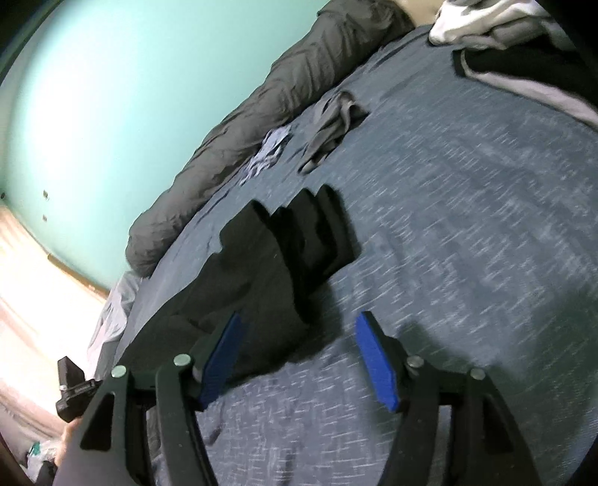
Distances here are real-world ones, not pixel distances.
est. distance pixel (450, 183) to pixel (223, 354): 20.1 cm
range offset pixel (108, 257) behind pixel (223, 354): 128.5 cm
distance camera to pixel (157, 263): 105.3 cm
pixel (141, 184) depth estimate: 107.0 cm
real distance pixel (108, 257) to pixel (141, 184): 79.6 cm
